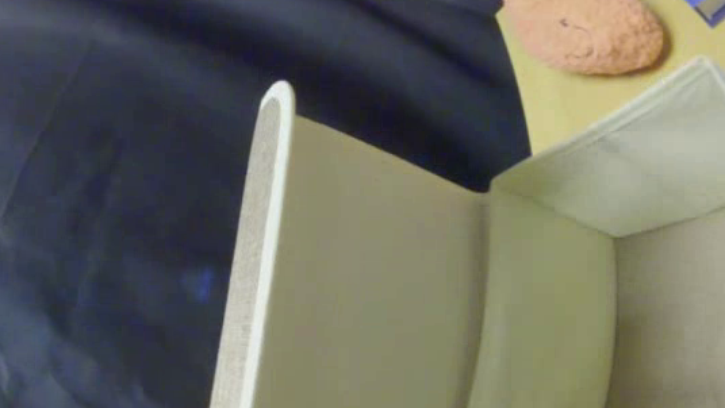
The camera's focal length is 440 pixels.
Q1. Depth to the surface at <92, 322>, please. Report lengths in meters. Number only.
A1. 0.408

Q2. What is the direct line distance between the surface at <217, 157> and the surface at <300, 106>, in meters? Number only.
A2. 0.149

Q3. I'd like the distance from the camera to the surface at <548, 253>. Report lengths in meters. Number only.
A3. 0.267

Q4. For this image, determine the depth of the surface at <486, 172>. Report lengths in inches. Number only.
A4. 29.3

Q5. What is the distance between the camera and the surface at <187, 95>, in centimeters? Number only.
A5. 53.9

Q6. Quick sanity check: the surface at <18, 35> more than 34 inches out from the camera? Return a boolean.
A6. False

